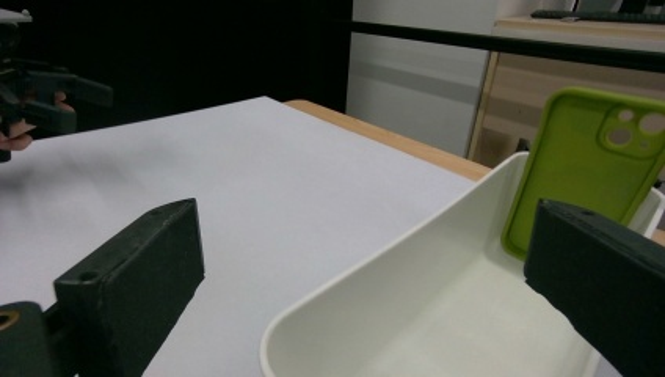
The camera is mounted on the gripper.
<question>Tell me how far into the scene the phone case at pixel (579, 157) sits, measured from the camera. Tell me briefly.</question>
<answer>The distance between the lens and the phone case at pixel (579, 157) is 0.246 m.</answer>
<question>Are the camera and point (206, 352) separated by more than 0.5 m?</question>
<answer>Nope</answer>
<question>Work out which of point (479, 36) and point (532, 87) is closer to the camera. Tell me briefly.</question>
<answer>Measured from the camera, the closer of point (479, 36) and point (532, 87) is point (479, 36).</answer>
